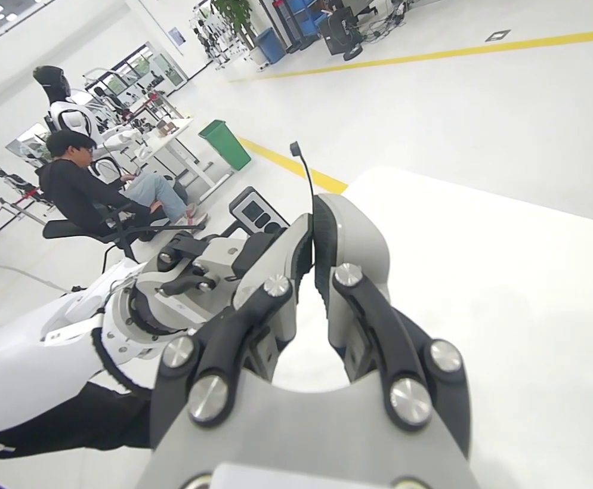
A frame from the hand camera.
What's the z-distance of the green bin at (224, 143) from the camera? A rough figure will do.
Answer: 2.5 m from the camera.
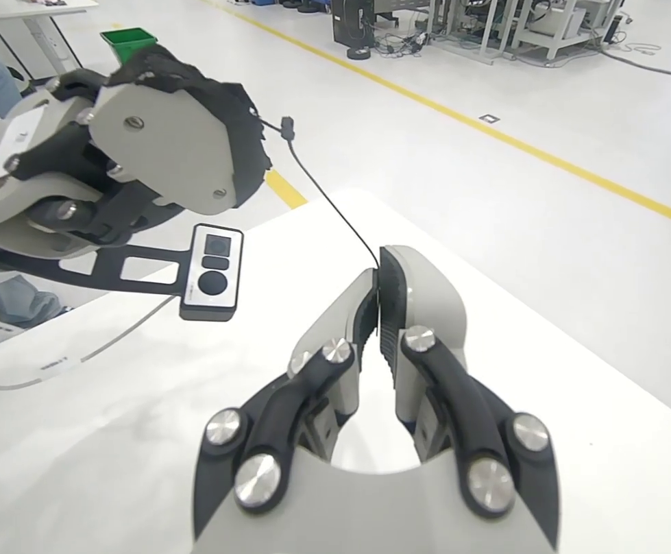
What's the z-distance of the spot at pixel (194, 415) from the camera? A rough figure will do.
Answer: 0.3 m from the camera.
